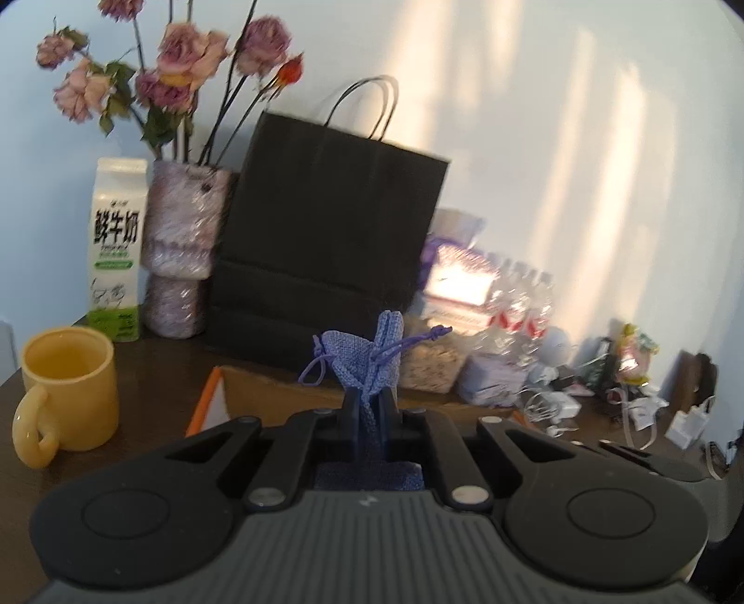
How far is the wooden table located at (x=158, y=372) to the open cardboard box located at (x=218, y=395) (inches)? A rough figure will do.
6 in

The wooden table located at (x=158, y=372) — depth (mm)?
358 mm

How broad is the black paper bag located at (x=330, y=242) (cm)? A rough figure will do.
26 cm

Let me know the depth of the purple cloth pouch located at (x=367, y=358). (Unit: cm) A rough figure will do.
17 cm

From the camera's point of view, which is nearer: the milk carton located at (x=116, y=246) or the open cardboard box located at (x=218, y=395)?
the open cardboard box

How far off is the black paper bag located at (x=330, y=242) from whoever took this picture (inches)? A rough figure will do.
17 in

